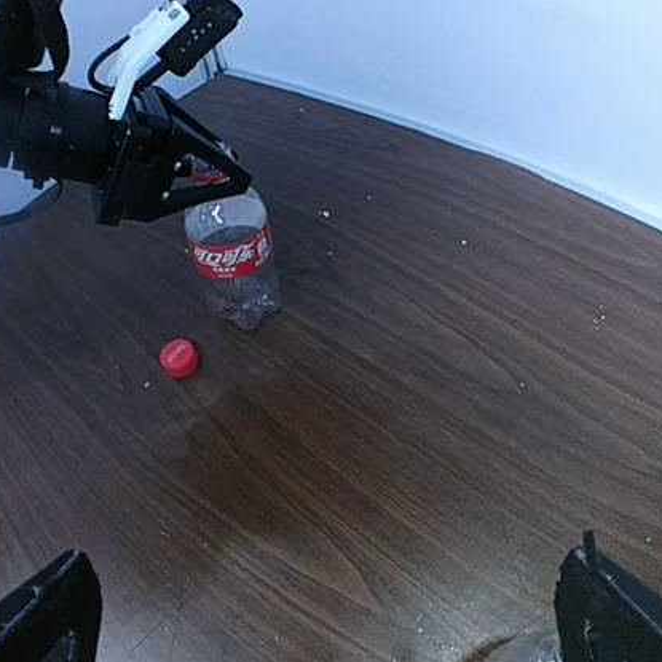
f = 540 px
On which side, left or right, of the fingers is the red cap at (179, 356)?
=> left
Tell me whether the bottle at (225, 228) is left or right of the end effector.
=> left
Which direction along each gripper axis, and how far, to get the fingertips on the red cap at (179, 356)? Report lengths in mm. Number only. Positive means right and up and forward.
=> [-116, -125, 310]
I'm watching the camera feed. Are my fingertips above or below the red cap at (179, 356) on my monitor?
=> below
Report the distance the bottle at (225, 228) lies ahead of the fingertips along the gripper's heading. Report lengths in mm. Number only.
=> 297
